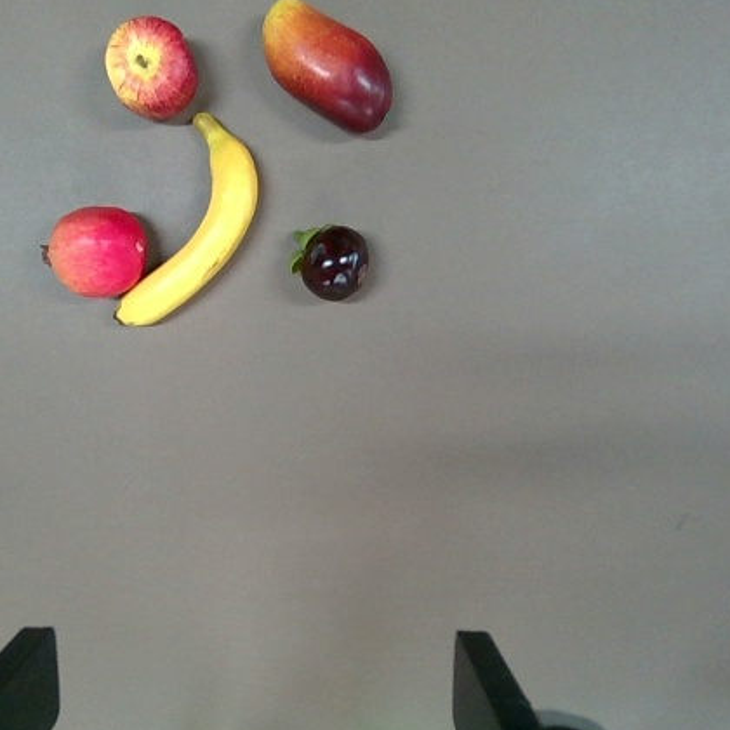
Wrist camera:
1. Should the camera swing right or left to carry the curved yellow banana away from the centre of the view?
right
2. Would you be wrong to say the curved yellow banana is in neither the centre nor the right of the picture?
no
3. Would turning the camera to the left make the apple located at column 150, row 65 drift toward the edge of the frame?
no
